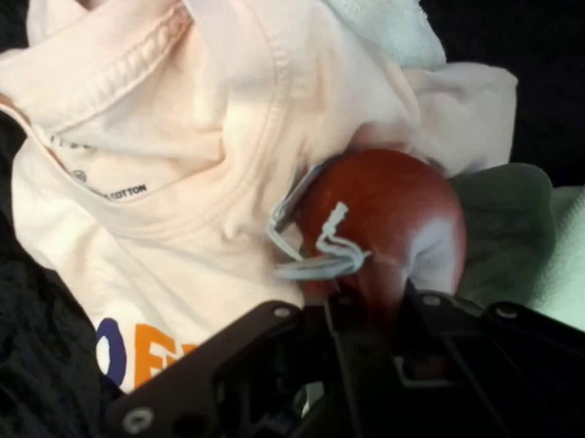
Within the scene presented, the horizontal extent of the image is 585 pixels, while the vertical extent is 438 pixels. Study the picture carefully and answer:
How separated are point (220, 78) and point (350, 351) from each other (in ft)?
0.320

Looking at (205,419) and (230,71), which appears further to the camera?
(230,71)

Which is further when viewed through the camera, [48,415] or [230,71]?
[48,415]

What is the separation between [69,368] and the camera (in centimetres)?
34.7

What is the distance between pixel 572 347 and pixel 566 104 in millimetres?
184

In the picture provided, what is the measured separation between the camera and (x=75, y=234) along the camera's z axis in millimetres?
207

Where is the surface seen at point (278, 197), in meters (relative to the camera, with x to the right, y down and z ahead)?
(-0.005, -0.008, 0.166)

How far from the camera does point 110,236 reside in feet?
0.660

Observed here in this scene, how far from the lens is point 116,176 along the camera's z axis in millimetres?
171

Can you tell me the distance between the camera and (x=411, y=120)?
6.72 inches

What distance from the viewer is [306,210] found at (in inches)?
6.42

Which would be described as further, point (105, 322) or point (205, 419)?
point (105, 322)

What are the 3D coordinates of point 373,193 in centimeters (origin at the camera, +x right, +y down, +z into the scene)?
(2.7, -0.9, 15.0)

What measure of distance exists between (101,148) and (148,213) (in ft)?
0.097

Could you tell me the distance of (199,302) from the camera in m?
0.192

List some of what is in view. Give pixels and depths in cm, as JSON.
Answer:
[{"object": "peach t-shirt", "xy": [177, 255], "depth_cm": 18.3}, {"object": "radish", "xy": [378, 188], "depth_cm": 15.0}]

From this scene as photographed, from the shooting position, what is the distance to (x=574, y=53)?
0.774 feet

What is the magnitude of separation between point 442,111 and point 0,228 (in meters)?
0.301
